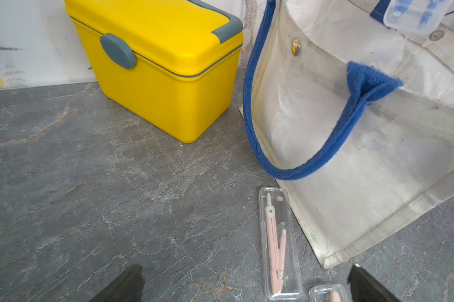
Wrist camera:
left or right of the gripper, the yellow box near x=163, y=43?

left

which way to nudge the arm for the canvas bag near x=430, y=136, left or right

right

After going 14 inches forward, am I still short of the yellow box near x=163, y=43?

no

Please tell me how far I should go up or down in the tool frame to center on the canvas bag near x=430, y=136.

up 3.8 centimetres

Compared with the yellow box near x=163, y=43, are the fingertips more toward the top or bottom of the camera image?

bottom

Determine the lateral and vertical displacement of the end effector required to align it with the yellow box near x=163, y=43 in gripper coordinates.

left 9.5 centimetres, then up 9.4 centimetres

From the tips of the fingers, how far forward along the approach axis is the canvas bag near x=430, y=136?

approximately 6.9 centimetres

